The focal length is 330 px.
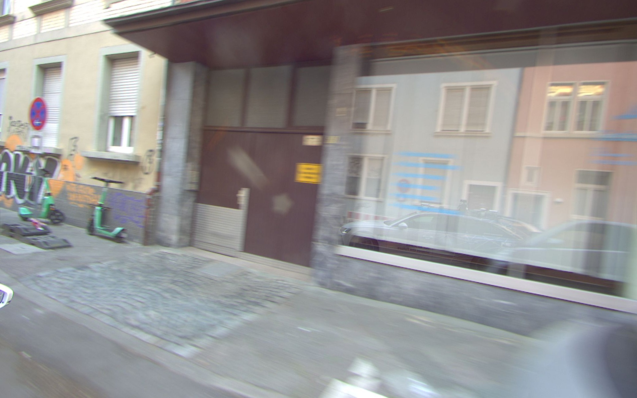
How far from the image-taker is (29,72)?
28.6ft

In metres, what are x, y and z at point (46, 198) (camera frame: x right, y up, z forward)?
(-6.06, 0.21, 7.26)

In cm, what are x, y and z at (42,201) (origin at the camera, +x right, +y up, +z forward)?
(-617, 13, 729)

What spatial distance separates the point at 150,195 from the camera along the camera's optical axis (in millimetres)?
6199

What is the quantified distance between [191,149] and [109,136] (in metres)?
2.82

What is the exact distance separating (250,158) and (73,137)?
5042 mm

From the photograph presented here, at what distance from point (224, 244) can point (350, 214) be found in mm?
2540

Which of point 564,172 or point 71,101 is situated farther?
point 71,101

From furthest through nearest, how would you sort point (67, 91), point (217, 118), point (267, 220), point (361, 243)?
point (67, 91), point (217, 118), point (267, 220), point (361, 243)

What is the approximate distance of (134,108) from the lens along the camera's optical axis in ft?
23.3

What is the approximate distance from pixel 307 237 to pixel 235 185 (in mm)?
1735

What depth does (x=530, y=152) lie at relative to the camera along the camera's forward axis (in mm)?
4110

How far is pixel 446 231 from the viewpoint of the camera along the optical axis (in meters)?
4.34

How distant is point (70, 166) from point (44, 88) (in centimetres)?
269

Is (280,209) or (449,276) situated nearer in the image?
(449,276)

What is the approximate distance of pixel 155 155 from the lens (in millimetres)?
6480

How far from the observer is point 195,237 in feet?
21.0

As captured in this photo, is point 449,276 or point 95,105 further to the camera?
point 95,105

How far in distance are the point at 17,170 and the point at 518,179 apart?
38.5ft

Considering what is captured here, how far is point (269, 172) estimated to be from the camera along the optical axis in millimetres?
5648

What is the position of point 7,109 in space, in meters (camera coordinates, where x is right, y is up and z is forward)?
(-8.72, 2.64, 9.14)

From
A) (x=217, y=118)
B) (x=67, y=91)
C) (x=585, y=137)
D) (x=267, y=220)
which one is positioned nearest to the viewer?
(x=585, y=137)

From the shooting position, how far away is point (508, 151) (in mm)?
4216
